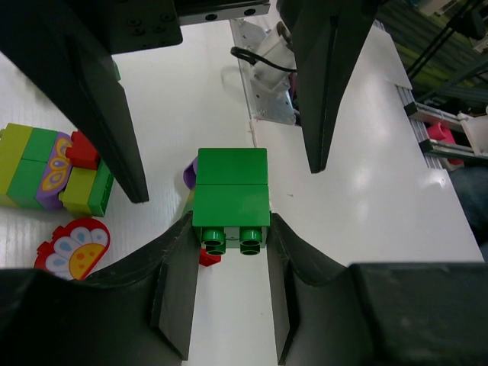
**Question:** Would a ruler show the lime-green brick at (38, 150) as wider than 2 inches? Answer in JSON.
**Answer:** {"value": false}

